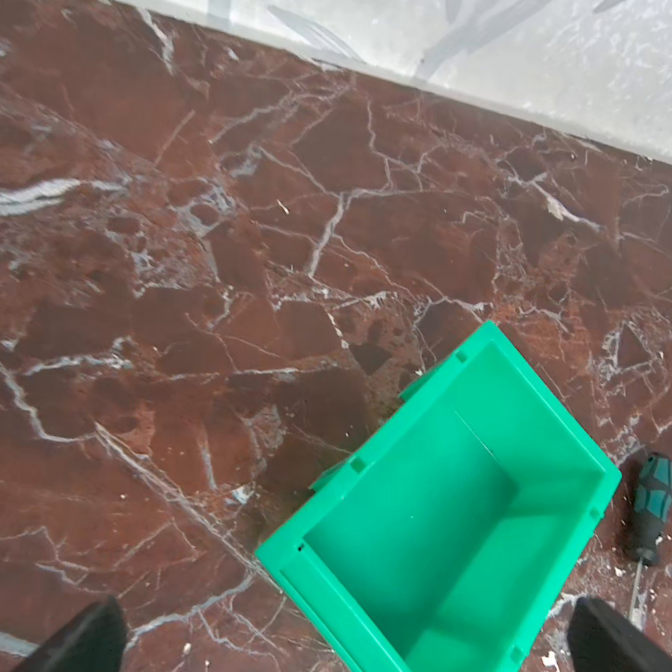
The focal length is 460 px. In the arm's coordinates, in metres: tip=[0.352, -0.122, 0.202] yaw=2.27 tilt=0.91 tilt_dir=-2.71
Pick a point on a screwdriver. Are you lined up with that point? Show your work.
Screwdriver: at (651, 504)
Going straight down, the gripper lands at: (232, 599)
Error right in the picture ≈ 0.307 m
Error up in the picture ≈ 0.056 m
Picture right, in the arm's axes = (cos(yaw), sin(yaw)) = (cos(2.27), sin(2.27)) = (-0.644, 0.765)
Picture up, in the arm's axes = (-sin(yaw), cos(yaw)) = (-0.765, -0.644)
Move = error right · picture right + error up · picture up = 0.307 · (-0.644, 0.765) + 0.056 · (-0.765, -0.644) = (-0.241, 0.199) m
New position = tip + move = (0.352, -0.122) + (-0.241, 0.199) = (0.111, 0.077) m
Distance to move = √((-0.241)² + 0.199²) = 0.313 m
Lined up (within 0.02 m)? 0.313 ≥ 0.02, so no
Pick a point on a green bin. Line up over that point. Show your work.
Green bin: at (423, 559)
Going straight down, the gripper lands at: (232, 599)
Error right in the picture ≈ 0.121 m
Error up in the picture ≈ 0.020 m
Picture right, in the arm's axes = (cos(yaw), sin(yaw)) = (cos(2.27), sin(2.27)) = (-0.644, 0.765)
Picture up, in the arm's axes = (-sin(yaw), cos(yaw)) = (-0.765, -0.644)
Move = error right · picture right + error up · picture up = 0.121 · (-0.644, 0.765) + 0.020 · (-0.765, -0.644) = (-0.093, 0.080) m
New position = tip + move = (0.352, -0.122) + (-0.093, 0.080) = (0.259, -0.042) m
Distance to move = √((-0.093)² + 0.080²) = 0.123 m
Lined up before moving (within 0.02 m)? 0.123 ≥ 0.02, so no
